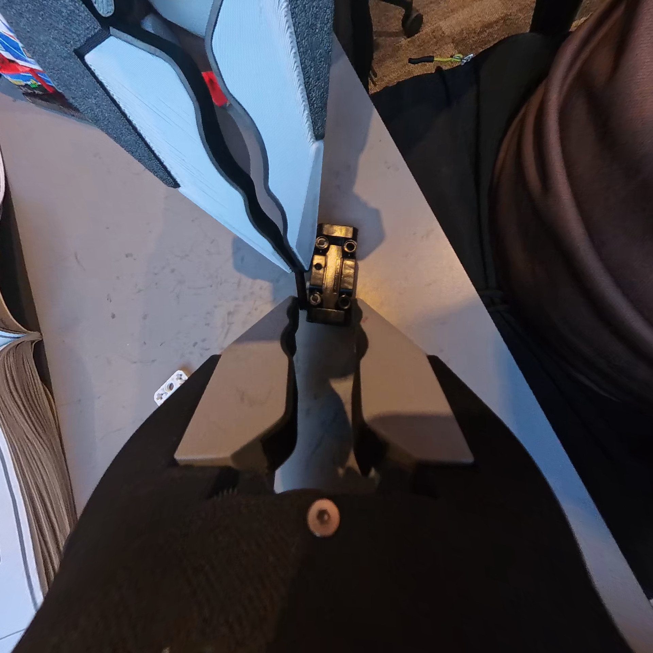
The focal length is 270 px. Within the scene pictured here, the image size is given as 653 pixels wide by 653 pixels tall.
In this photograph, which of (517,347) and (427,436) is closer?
(427,436)

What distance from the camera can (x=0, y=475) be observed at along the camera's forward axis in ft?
0.478

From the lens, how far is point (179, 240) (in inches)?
7.26

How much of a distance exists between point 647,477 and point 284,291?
0.884 ft

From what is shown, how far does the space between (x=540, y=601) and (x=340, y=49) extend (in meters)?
0.277

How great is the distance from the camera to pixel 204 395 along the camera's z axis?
79 millimetres

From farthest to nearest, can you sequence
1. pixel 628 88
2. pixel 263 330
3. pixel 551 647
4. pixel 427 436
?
pixel 628 88 > pixel 263 330 > pixel 427 436 > pixel 551 647

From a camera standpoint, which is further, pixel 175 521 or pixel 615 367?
pixel 615 367

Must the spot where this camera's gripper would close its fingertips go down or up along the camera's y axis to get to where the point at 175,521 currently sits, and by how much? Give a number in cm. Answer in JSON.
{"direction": "down", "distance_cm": 5.0}

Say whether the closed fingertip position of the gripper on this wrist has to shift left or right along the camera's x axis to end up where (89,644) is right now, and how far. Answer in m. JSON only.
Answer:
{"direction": "left", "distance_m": 0.032}

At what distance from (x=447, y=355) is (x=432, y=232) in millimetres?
69

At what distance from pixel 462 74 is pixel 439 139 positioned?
2.67 inches

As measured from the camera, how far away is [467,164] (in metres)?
0.246

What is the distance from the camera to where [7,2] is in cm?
7.3

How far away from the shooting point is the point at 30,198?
0.216 m

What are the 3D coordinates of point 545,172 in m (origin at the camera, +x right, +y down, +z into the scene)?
(0.136, -0.095, 0.170)

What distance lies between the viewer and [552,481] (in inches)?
4.87

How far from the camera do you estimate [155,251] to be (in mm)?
186

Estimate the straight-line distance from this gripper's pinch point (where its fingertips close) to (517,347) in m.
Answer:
0.168

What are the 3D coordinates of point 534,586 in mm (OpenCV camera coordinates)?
(32, 40, 42)

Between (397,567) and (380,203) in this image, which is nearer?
(397,567)

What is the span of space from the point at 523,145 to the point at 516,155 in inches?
0.67

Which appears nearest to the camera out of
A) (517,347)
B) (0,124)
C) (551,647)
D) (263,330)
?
(551,647)

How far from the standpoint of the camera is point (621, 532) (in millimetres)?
185

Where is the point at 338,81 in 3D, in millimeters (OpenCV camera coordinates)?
(8, -165, 185)

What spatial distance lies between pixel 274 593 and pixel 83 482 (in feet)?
0.628

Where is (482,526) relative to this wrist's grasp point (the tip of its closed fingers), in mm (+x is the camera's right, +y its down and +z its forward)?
(28, 51, -104)
